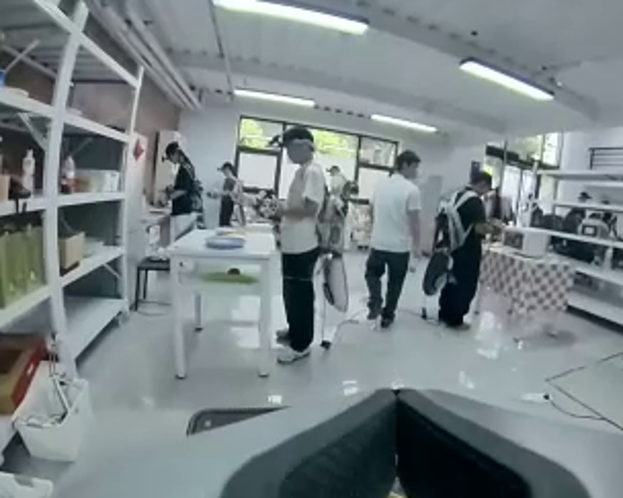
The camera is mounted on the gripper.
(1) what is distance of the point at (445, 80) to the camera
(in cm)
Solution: 364.5
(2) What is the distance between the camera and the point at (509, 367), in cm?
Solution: 192.3
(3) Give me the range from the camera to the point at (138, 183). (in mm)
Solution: 2718
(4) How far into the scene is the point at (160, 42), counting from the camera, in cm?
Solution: 367.3
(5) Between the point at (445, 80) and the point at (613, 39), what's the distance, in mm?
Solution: 2271
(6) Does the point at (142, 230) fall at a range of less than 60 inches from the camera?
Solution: No.
